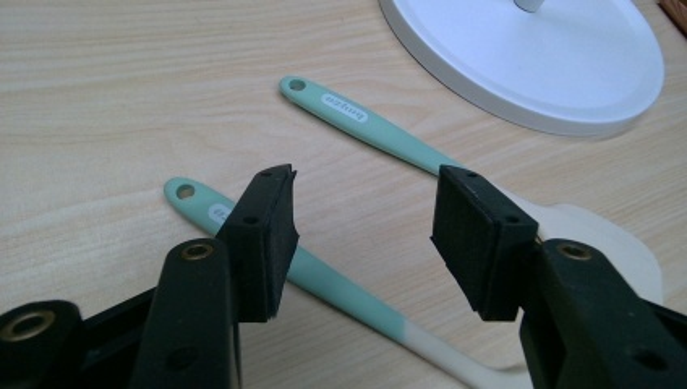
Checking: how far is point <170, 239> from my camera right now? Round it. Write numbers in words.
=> Thirteen centimetres
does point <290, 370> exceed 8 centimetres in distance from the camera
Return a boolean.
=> True
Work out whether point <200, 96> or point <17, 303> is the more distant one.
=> Point <200, 96>
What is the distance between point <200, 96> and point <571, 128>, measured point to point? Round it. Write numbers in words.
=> Twenty centimetres
